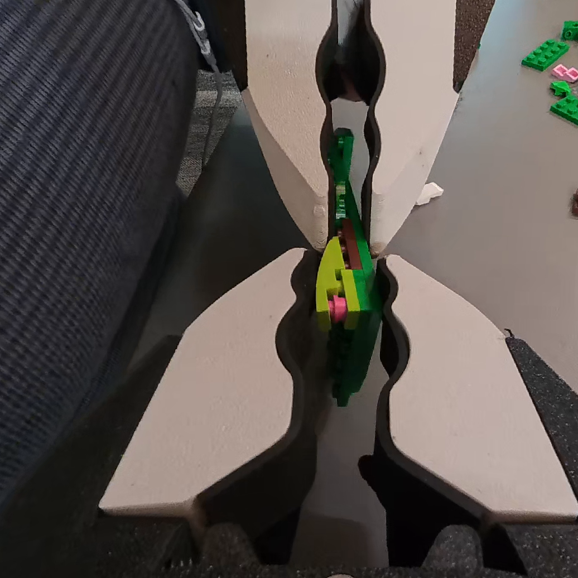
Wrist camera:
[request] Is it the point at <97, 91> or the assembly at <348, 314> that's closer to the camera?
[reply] It's the assembly at <348, 314>.
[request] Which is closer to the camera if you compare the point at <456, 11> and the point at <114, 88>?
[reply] Pretty sure it's the point at <456, 11>.
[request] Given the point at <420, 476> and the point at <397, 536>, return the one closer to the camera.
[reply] The point at <420, 476>, I think.
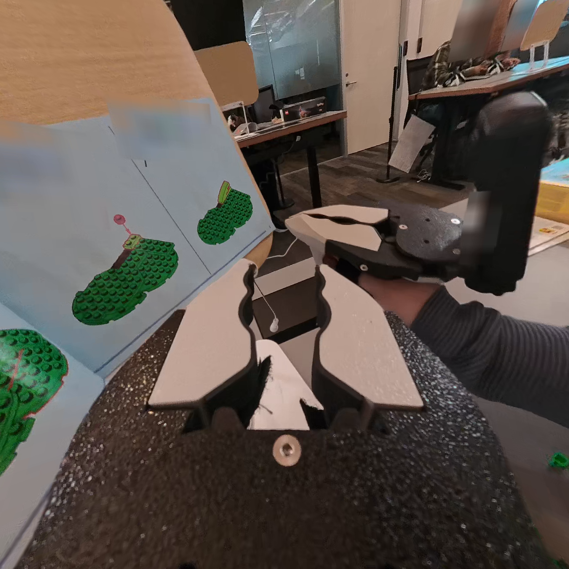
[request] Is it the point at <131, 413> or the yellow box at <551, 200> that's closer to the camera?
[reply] It's the point at <131, 413>.
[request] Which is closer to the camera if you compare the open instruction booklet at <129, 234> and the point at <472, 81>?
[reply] Pretty sure it's the open instruction booklet at <129, 234>.
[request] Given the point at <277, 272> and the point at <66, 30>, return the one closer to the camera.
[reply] The point at <66, 30>, I think.
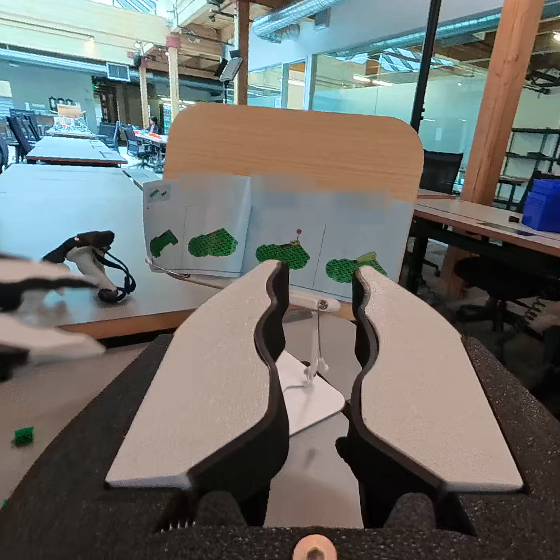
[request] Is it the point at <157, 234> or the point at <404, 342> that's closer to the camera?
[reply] It's the point at <404, 342>.
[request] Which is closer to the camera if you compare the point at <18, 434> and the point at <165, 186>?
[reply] Pretty sure it's the point at <18, 434>.
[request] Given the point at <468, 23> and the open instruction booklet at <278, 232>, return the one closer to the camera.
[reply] The open instruction booklet at <278, 232>, I think.
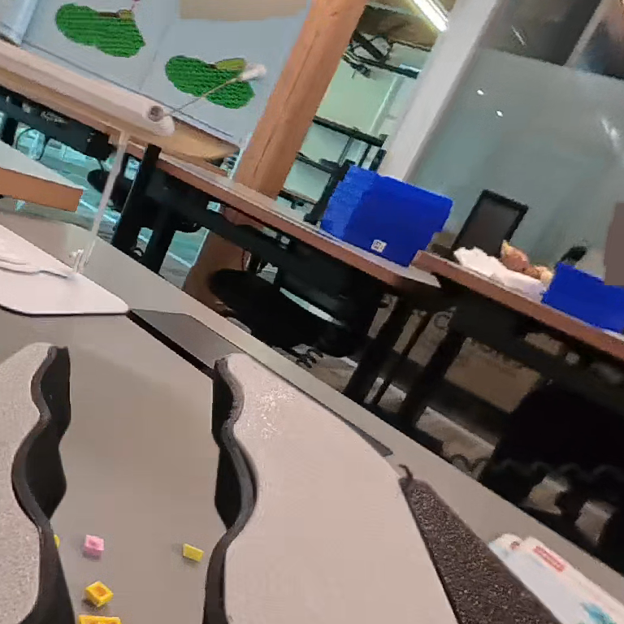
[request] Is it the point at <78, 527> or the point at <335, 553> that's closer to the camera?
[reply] It's the point at <335, 553>.
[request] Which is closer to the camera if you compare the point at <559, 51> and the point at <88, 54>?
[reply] Pretty sure it's the point at <88, 54>.
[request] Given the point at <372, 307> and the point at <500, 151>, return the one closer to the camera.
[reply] The point at <372, 307>, I think.
